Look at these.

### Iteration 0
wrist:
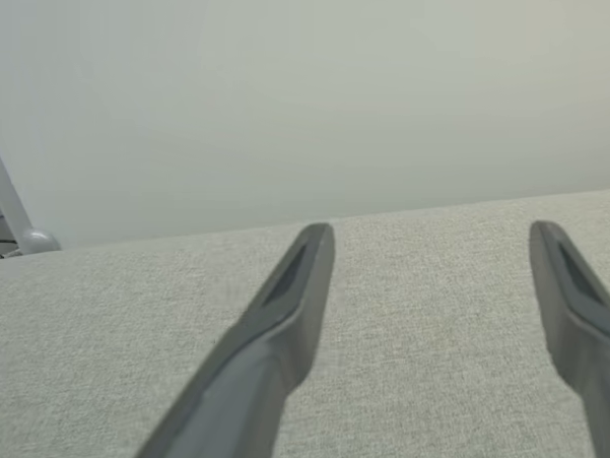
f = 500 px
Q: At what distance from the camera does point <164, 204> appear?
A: The distance between the lens and point <164, 204> is 66.4 centimeters.

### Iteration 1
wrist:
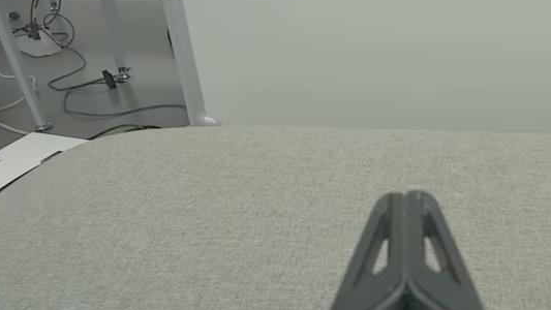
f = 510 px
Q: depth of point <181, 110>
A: The range from the camera to point <181, 110> is 148.2 centimeters.
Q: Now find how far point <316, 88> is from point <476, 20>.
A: The direct distance between point <476, 20> and point <316, 88> works out to 23.9 centimeters.
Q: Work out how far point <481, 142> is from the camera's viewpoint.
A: In camera coordinates, point <481, 142> has a depth of 41.7 centimeters.
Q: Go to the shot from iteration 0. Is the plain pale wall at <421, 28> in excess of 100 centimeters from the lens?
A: No
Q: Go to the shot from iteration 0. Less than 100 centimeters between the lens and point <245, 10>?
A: Yes
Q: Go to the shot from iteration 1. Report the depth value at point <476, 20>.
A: Point <476, 20> is at a depth of 60.2 centimeters.
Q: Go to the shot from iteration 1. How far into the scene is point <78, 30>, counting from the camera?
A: Seen from the camera, point <78, 30> lies at a depth of 219.4 centimeters.
